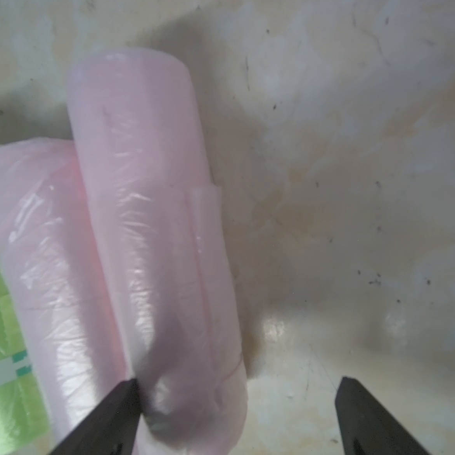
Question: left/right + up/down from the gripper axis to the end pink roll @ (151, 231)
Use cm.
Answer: 2.8 cm to the left, then 5.3 cm up.

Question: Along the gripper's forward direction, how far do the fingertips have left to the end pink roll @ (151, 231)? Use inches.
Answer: Around 0.4 in.

